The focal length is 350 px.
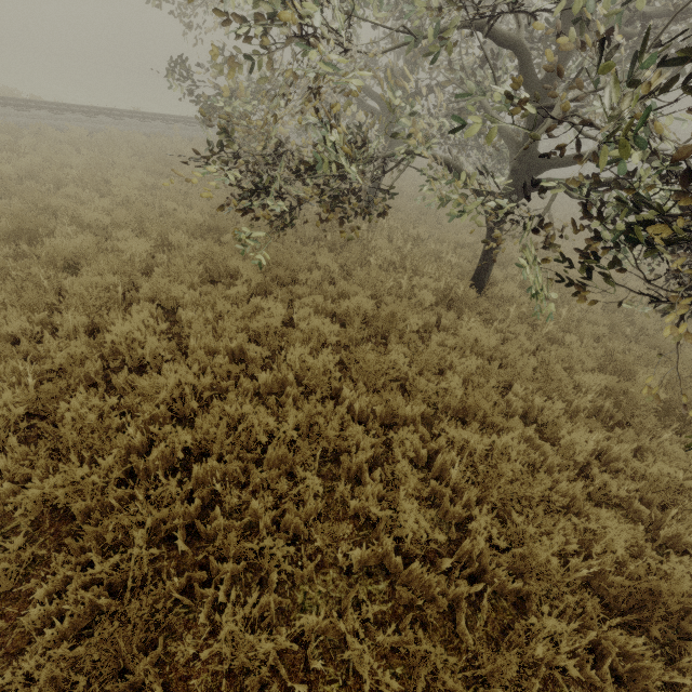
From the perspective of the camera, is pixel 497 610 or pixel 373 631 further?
pixel 497 610

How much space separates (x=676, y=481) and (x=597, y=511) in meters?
1.34

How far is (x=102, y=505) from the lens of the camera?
321 centimetres

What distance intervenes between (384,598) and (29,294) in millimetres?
6027

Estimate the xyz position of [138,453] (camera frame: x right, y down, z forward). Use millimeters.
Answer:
(-2269, 1179, 3791)

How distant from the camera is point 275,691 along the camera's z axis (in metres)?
2.56

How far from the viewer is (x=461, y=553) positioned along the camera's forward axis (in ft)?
11.4

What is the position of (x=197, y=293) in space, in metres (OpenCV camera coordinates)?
(-2.62, -0.92, 6.09)

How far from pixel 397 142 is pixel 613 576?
38.5 feet

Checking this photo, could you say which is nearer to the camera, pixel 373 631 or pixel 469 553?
pixel 373 631

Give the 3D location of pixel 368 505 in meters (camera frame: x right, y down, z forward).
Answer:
(0.24, 1.70, 3.69)

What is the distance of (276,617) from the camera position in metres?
2.91

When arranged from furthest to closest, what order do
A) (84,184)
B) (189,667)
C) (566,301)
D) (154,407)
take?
(84,184), (566,301), (154,407), (189,667)

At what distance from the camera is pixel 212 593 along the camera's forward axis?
9.37 feet

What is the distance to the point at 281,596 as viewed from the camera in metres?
3.04

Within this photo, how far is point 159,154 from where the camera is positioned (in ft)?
43.3

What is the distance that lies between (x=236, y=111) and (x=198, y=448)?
28.9ft

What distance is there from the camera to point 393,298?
24.4ft

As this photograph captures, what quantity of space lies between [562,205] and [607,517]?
78.9ft

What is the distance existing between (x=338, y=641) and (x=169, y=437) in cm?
242

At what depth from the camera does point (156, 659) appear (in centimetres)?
254

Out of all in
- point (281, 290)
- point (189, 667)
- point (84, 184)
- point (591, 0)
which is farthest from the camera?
point (84, 184)

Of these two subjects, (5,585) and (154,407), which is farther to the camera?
(154,407)
